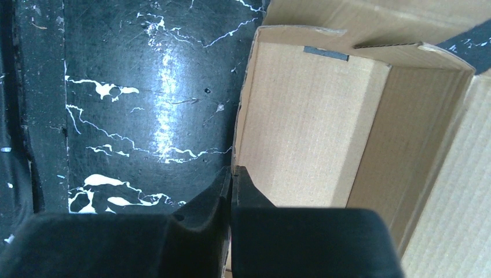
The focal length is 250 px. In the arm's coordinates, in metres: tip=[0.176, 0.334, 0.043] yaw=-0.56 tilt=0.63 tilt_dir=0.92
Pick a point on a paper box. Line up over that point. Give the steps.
Paper box: pixel (307, 127)
Spot straight below the gripper: (231, 159)
Offset right in the picture ≈ 0.051 m
Offset up in the picture ≈ 0.021 m
Picture right, in the arm's axes = (cos(yaw), sin(yaw)) = (cos(-0.56), sin(-0.56)) = (0.847, -0.531)
Picture up, in the arm's axes = (-sin(yaw), cos(yaw)) = (0.531, 0.847)
Move = offset right × picture right + offset up × picture up = 0.051 × (0.847, -0.531) + 0.021 × (0.531, 0.847) = (0.054, -0.009) m
Goal = tip + move = (0.176, 0.334) + (0.054, -0.009) = (0.230, 0.325) m
Length of the move = √(0.054² + (-0.009)²) = 0.055 m
Lined up before moving (within 0.02 m)? 0.055 ≥ 0.02, so no
